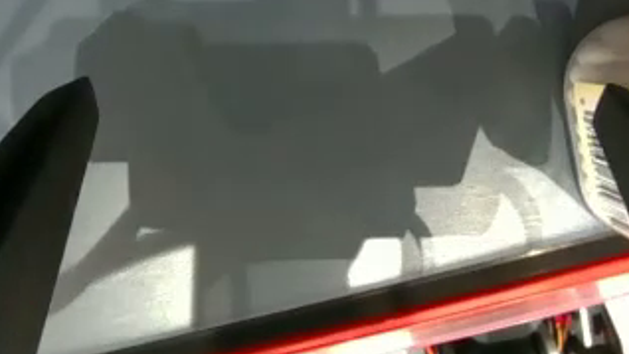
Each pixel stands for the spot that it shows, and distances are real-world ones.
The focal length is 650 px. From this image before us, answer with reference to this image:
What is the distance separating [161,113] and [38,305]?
6.8cm

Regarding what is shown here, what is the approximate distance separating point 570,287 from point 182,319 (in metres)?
0.099

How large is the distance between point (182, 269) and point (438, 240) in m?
0.066

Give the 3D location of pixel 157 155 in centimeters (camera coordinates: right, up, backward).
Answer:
(-3.9, 0.6, -16.3)

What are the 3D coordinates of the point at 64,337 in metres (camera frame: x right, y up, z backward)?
(-0.064, -0.041, -0.168)

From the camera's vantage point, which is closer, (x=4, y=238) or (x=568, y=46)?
(x=4, y=238)

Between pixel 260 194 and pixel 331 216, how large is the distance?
1.9 cm

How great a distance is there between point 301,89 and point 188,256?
5.1 cm

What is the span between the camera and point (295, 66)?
161mm

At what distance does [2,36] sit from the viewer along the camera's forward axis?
0.157 meters

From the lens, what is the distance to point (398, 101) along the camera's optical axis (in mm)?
163

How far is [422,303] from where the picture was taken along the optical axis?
0.172m

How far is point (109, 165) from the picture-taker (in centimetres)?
16.3

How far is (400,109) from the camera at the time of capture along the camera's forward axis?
0.164 metres

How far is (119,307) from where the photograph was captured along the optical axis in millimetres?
169

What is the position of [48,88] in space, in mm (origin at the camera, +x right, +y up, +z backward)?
(-66, 22, -159)

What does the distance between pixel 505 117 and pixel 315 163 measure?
1.94 inches

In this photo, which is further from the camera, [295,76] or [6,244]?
[295,76]

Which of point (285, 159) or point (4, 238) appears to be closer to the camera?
point (4, 238)

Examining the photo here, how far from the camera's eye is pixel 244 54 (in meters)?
0.160

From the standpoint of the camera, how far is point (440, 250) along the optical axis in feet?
0.556
